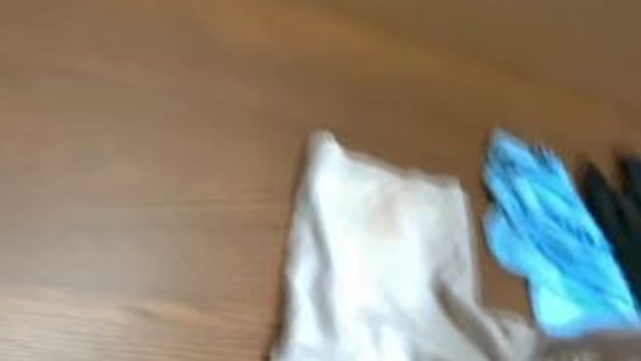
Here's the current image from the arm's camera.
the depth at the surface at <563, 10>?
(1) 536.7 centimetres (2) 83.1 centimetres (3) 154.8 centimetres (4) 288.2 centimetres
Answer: 2
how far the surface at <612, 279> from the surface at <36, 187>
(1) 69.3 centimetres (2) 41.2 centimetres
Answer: 1
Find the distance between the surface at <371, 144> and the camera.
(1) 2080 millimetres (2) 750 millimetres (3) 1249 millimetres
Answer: 2
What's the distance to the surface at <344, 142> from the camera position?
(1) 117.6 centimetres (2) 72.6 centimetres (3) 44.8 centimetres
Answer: 2
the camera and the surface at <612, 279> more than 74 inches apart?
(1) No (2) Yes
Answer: 1
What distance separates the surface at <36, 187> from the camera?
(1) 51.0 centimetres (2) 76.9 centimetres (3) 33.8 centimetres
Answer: 1
